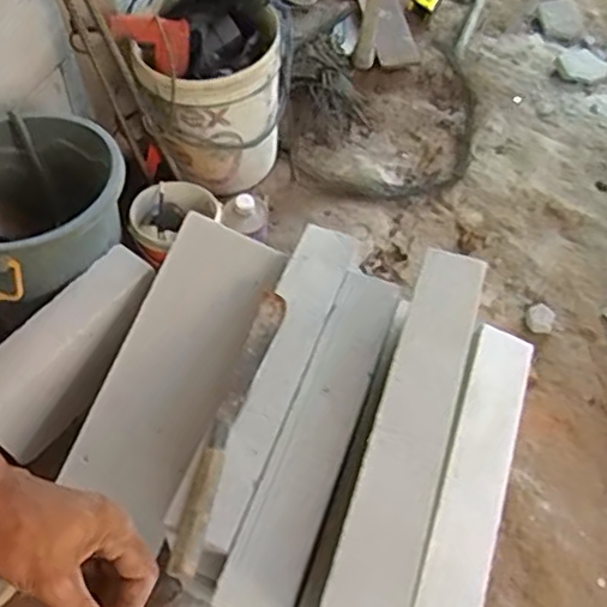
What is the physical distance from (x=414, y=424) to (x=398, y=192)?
2.835ft

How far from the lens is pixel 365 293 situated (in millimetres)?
1227

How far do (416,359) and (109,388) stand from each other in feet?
1.75

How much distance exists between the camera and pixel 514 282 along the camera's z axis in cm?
166.4

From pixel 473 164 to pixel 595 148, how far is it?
0.31 m

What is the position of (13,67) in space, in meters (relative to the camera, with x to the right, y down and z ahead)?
(-0.596, -0.485, 1.434)

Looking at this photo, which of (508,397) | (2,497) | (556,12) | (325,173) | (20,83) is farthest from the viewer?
(556,12)

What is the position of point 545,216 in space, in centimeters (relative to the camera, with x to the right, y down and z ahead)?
(56.4, -20.5, 174.3)

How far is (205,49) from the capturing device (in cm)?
152.2

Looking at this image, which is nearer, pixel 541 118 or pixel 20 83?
pixel 20 83

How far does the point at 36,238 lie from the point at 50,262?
0.346 feet

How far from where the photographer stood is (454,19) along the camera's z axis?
79.48 inches

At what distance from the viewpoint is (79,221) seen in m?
1.24

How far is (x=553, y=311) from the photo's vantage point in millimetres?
1626

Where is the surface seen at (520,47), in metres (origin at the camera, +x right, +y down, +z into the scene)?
(0.599, -0.714, 2.054)

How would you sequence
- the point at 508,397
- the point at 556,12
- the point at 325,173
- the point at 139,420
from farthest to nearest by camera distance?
the point at 556,12 → the point at 325,173 → the point at 508,397 → the point at 139,420

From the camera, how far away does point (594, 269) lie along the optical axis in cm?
168.9

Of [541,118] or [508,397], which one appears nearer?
[508,397]

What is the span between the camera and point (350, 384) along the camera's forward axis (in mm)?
1139

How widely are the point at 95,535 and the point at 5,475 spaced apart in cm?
6.5

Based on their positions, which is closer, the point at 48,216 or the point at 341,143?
the point at 48,216

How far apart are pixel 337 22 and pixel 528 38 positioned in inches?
21.15

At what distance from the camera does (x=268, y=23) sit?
148.2 cm
